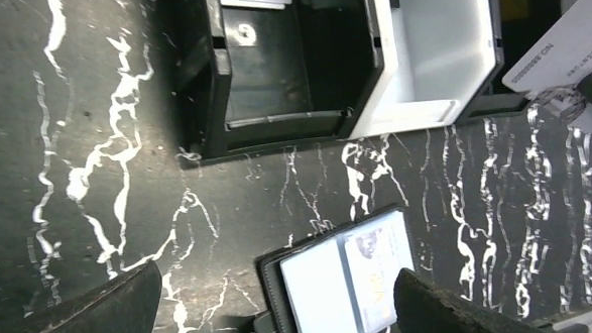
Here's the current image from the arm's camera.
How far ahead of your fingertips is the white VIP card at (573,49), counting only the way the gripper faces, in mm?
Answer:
91
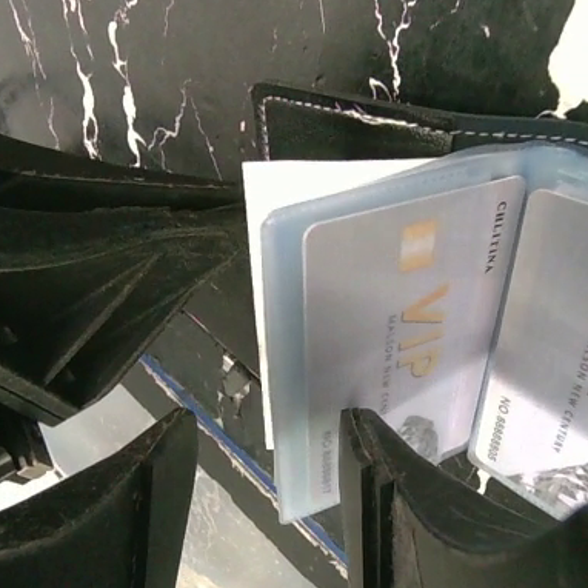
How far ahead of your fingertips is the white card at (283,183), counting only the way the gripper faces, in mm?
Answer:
25
